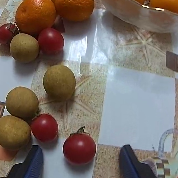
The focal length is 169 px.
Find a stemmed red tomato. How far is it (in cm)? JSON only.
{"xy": [79, 149], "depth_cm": 10.9}
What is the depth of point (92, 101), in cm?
13.3
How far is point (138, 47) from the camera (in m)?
0.141
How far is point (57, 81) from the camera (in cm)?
11.4
